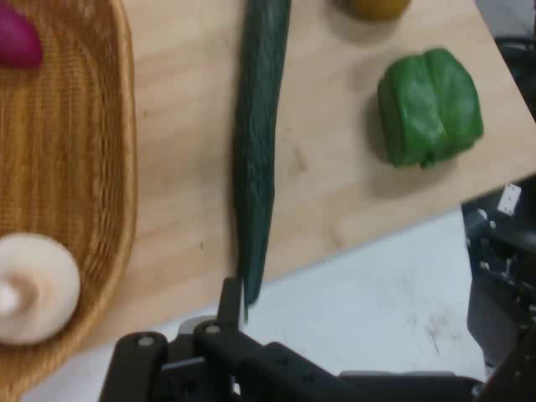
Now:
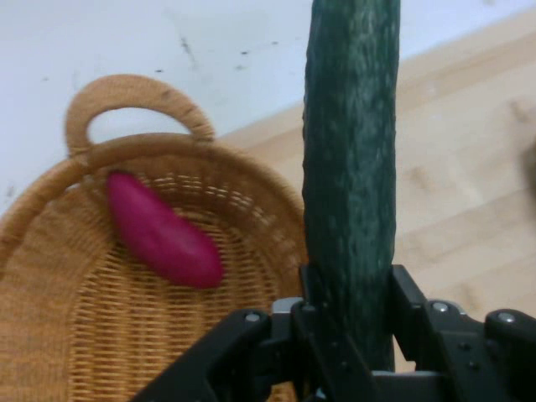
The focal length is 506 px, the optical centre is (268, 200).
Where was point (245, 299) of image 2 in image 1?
[66, 85]
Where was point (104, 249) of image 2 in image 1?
out of view
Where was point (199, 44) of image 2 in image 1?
out of view
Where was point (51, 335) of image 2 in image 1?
out of view
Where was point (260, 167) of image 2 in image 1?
out of view
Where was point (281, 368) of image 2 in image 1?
moved
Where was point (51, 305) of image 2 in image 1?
out of view
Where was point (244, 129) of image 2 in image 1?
out of view
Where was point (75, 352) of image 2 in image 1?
out of view
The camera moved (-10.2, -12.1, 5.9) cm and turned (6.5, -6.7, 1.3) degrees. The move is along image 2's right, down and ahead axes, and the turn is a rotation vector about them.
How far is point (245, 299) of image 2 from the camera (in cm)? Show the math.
In image 1: (66, 85)
Lens distortion: small
With the camera's turn undone = (66, 85) rotated by (-6.5, 6.7, -1.3) degrees = (133, 151)
Shift in y = 151 - 299 = -148 px
Pixels from centre = 151 - 200 = -49 px
Depth = (focal length · move down - pixels from centre · move ahead) / shift = (506 · (-12.1) - (-49) · 5.9) / (-148) = (-6122.6 - (-289.1)) / (-148) = -5833.5 / (-148) = 39.4 cm
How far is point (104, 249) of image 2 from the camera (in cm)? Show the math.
In image 1: out of view, so can't triangulate
Depth ≈ 41.8 cm
